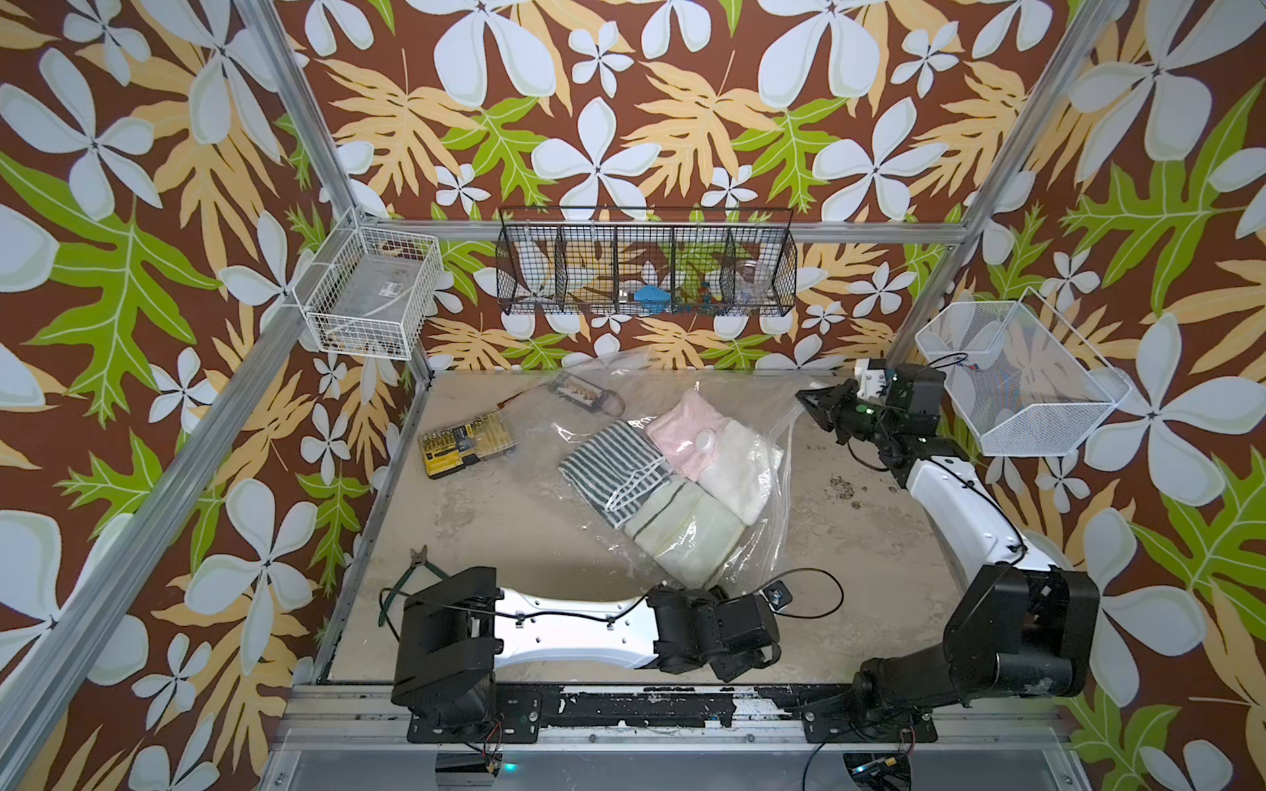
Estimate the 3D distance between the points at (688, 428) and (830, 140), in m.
0.598
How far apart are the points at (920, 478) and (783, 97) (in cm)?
63.8
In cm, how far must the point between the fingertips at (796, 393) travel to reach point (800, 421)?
5.2
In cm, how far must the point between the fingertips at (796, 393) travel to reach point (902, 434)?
20.5
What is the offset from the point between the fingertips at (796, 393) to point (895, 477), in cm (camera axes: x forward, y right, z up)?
-19.6, 6.5, -12.3
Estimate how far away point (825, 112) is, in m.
0.804
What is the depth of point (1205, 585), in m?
0.556
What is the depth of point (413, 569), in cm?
90.7
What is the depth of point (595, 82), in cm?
76.5
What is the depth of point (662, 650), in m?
0.509
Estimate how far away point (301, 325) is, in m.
0.757
